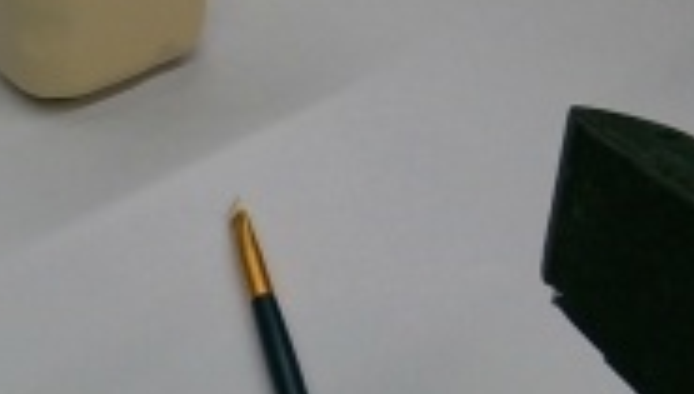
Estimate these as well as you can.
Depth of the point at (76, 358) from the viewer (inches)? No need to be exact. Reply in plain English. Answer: I'd estimate 8 inches.
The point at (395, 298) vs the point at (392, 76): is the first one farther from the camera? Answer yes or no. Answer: no
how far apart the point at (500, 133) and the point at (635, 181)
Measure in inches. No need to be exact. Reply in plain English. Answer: Somewhere around 9 inches.
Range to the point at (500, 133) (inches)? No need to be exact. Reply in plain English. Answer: Depth: 12 inches.
